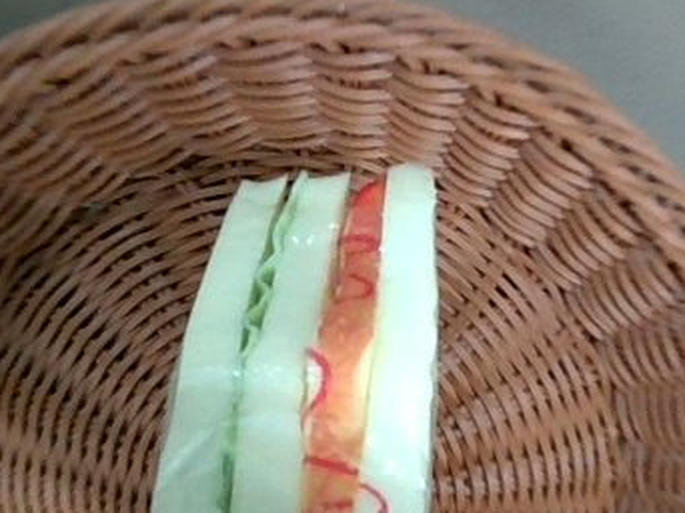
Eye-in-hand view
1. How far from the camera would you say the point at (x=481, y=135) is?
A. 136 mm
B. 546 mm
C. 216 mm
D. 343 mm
C
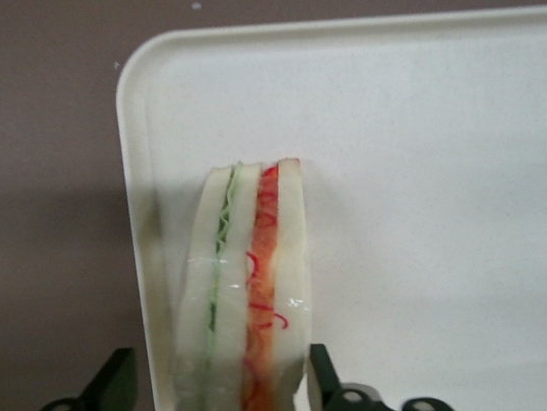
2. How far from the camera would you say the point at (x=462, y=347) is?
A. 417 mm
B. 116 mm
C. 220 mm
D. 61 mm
C
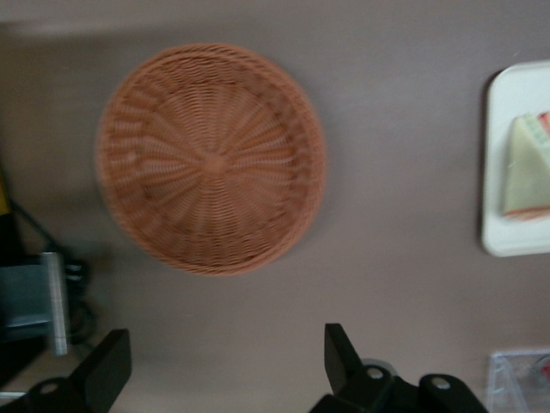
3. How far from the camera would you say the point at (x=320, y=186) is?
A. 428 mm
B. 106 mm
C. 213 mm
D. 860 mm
A
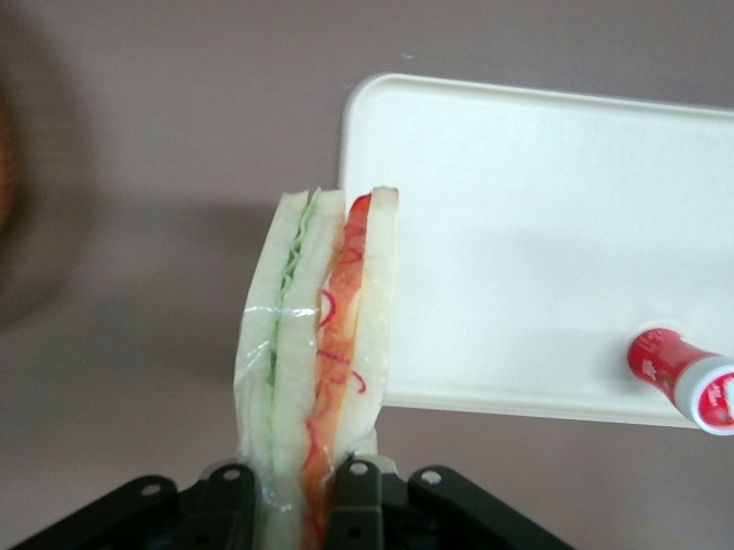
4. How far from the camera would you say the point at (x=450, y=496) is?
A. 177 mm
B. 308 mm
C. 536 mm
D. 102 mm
D
